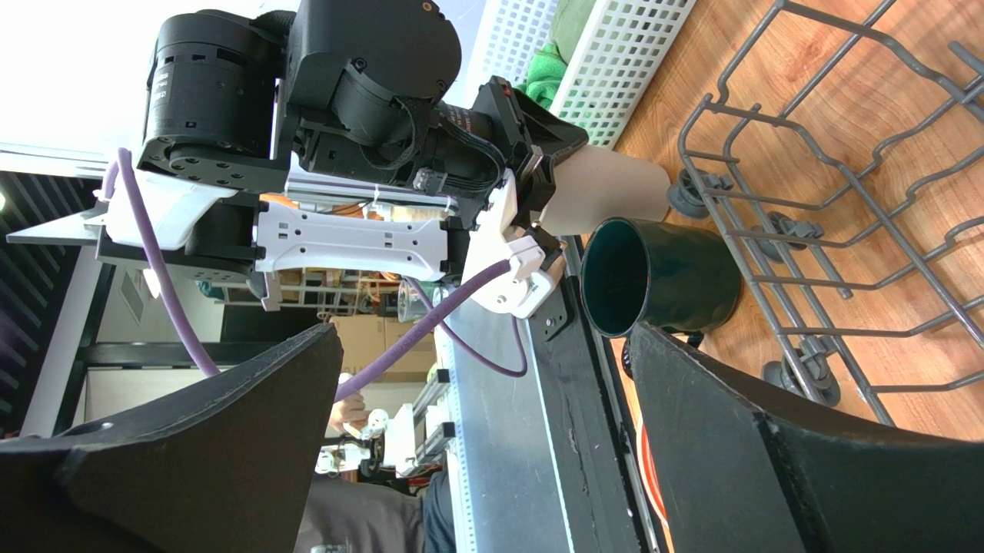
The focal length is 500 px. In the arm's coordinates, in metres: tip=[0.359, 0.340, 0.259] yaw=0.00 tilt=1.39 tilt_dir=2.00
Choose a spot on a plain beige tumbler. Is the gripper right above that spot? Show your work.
Plain beige tumbler: at (613, 185)
Where the gripper would land: (943, 350)
Offset right in the picture ~ -0.163 m
Offset up in the picture ~ 0.140 m
Picture right, in the arm's axes = (cos(yaw), sin(yaw)) = (cos(0.00), sin(0.00)) = (1.000, 0.000)
Picture up, in the arm's axes = (-sin(yaw), cos(yaw)) = (0.000, 1.000)
Move = offset right * picture right + offset up * picture up = -0.163 * (1.000, 0.000) + 0.140 * (0.000, 1.000) = (-0.163, 0.140) m
New position = tip + move = (0.359, 0.340) + (-0.163, 0.140) = (0.196, 0.480) m
Distance to move = sqrt((-0.163)**2 + 0.140**2) = 0.215 m
Lined up (within 0.02 m)? 0.215 >= 0.02, so no
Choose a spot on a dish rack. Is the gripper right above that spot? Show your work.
Dish rack: at (709, 193)
Where the gripper would land: (943, 350)
Offset right in the picture ~ -0.049 m
Offset up in the picture ~ 0.087 m
Picture right, in the arm's axes = (cos(yaw), sin(yaw)) = (cos(0.00), sin(0.00)) = (1.000, 0.000)
Picture up, in the arm's axes = (-sin(yaw), cos(yaw)) = (0.000, 1.000)
Move = offset right * picture right + offset up * picture up = -0.049 * (1.000, 0.000) + 0.087 * (0.000, 1.000) = (-0.049, 0.087) m
New position = tip + move = (0.359, 0.340) + (-0.049, 0.087) = (0.310, 0.427) m
Distance to move = sqrt((-0.049)**2 + 0.087**2) = 0.100 m
Lined up (within 0.02 m)? 0.100 >= 0.02, so no
